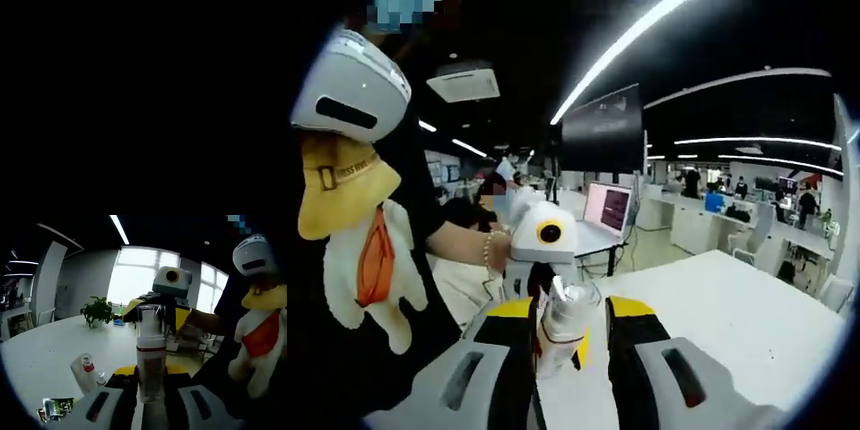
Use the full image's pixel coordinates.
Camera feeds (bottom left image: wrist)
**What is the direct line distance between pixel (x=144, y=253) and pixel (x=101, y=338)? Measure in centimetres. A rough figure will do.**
About 251 centimetres apart.

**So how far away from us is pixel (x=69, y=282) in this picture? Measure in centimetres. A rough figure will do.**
About 222 centimetres from the camera.

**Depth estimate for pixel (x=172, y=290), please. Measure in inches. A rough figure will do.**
Roughly 7 inches from the viewpoint.

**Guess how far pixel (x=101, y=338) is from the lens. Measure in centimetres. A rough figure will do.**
Pixel (x=101, y=338) sits about 75 centimetres away.

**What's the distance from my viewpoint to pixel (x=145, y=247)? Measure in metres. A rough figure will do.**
Depth: 2.03 metres.

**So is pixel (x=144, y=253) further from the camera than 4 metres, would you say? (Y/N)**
N

